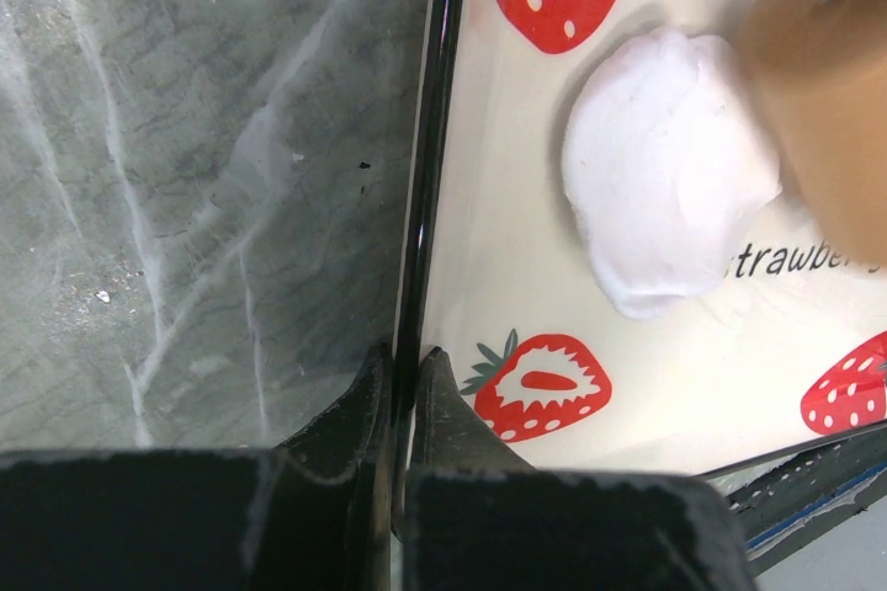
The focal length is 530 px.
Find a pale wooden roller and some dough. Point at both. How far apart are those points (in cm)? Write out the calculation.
Pale wooden roller: at (849, 60), depth: about 10.8 cm
Dough: at (670, 159), depth: about 13.0 cm
Offset in the image plane: about 3.1 cm
Depth offset = 13.0 - 10.8 = 2.2 cm
Total distance = sqrt(offset in the image plane^2 + depth offset^2) = sqrt(3.1^2 + 2.2^2) = 3.8 cm
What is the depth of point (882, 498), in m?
0.41
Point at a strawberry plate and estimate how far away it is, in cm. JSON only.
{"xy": [797, 357], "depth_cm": 23.3}
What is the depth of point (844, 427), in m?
0.29
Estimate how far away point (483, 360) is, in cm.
16.4
